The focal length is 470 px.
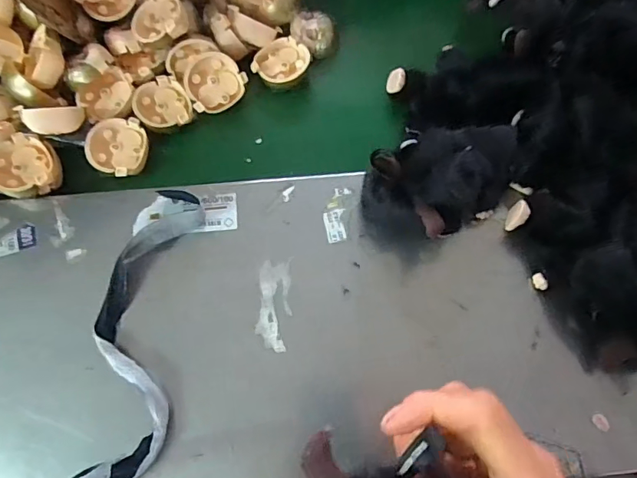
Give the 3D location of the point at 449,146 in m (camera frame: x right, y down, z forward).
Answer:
(0.097, -0.068, 0.350)

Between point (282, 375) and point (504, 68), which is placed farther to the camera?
point (504, 68)

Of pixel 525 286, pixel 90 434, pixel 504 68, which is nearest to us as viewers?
pixel 90 434

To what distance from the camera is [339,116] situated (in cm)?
42.8

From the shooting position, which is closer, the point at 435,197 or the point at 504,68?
the point at 435,197

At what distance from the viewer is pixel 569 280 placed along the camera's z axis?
331mm

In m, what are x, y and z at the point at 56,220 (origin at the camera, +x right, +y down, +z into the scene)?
(-0.202, -0.014, 0.368)

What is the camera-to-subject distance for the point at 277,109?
0.44 meters

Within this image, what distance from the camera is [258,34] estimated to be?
430 mm

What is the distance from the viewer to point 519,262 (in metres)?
0.36

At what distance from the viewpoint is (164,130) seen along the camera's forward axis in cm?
41.4

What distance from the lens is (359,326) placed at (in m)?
0.34

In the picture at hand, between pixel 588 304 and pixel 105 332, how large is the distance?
0.34 meters

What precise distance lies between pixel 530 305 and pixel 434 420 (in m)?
0.18

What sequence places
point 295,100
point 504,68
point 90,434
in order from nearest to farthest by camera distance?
point 90,434 < point 504,68 < point 295,100

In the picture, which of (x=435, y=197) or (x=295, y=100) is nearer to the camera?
(x=435, y=197)

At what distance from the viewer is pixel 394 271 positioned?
35.4cm

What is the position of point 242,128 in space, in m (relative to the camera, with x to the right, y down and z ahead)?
(-0.067, -0.098, 0.428)

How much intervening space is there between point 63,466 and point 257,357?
0.477 feet

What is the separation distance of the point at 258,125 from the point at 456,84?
0.576 ft

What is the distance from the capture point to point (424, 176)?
0.33 m

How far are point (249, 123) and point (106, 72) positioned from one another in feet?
0.41

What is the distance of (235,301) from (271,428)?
93 mm
